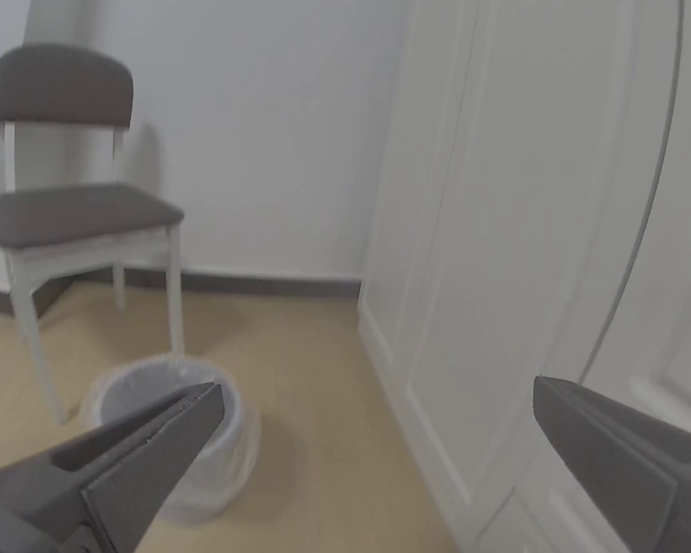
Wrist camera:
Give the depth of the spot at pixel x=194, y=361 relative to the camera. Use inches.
Around 23.4 inches.
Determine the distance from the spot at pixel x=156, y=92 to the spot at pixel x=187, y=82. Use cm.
Around 10.9 centimetres.
